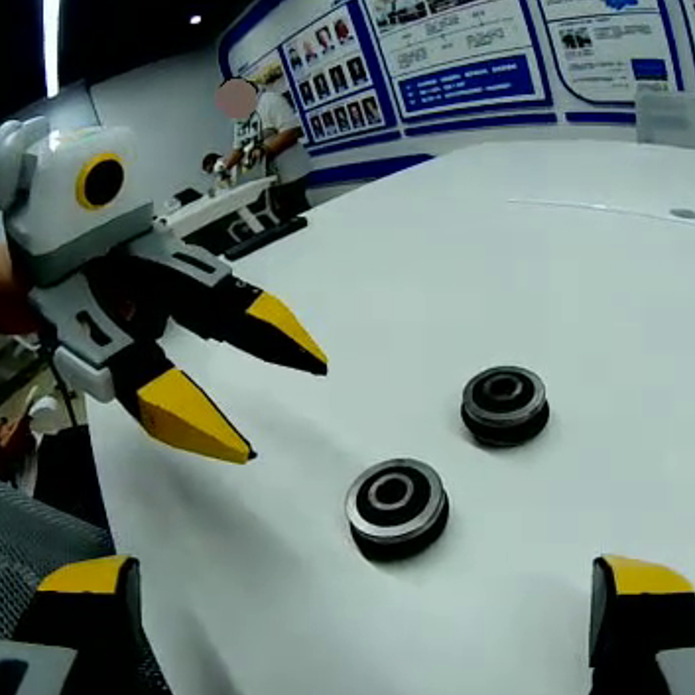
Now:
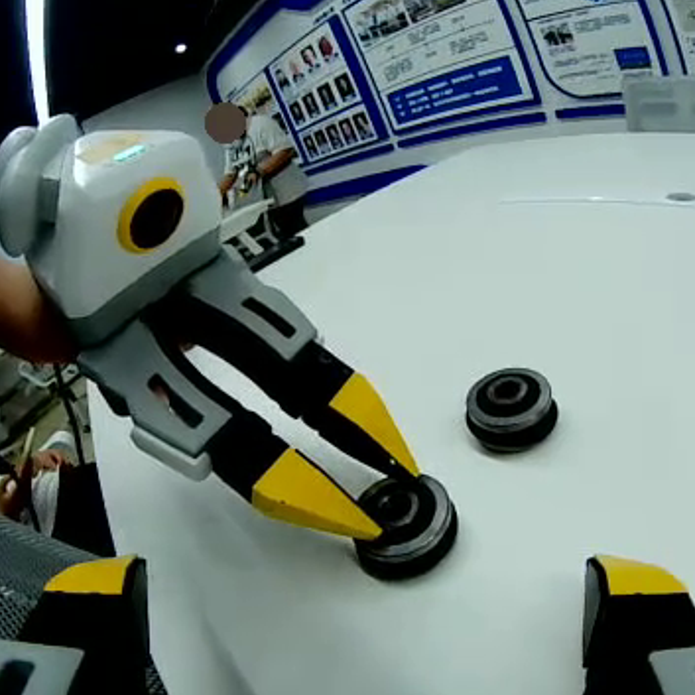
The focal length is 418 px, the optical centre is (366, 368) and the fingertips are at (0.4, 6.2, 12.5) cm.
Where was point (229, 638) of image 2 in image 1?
[216, 613]
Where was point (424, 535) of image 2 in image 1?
[417, 519]
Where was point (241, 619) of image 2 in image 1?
[228, 594]
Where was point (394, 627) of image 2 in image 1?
[383, 609]
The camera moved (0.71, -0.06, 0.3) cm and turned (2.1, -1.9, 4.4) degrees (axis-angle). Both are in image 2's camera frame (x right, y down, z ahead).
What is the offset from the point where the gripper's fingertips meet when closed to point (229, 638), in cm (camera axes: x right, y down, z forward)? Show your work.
Same point in image 1: (216, 613)
Lens distortion: too large to triangulate
Depth ~ 14.5 cm
Right of the camera ~ -5.9 cm
Down from the camera ~ 11.6 cm
Offset = (right, down, depth) - fingertips = (-5.9, 11.6, 14.5) - (0.4, 6.2, 12.5) = (-6.3, 5.4, 2.0) cm
Is that point where the fingertips would close? no
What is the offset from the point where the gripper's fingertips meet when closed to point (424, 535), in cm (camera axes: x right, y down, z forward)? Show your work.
Same point in image 1: (417, 519)
Lens distortion: small
Without the rotation = (417, 519) rotated by (-2.1, 1.9, -4.4) degrees = (444, 532)
Parallax in x = 444 - 424 = 20 px
Pixels from centre = 444 - 366 = 78 px
Depth = (focal length * move right - pixels from centre * move ahead) / parallax = (418 * 0.71 - 78 * 0.3) / 20 = (296.78 - 23.4) / 20 = 273.38 / 20 = 13.7 cm
Right of the camera ~ 2.0 cm
Down from the camera ~ 5.8 cm
Offset = (right, down, depth) - fingertips = (2.0, 5.8, 13.7) - (0.4, 6.2, 12.5) = (1.6, -0.4, 1.2) cm
Is that point where the fingertips would close? maybe
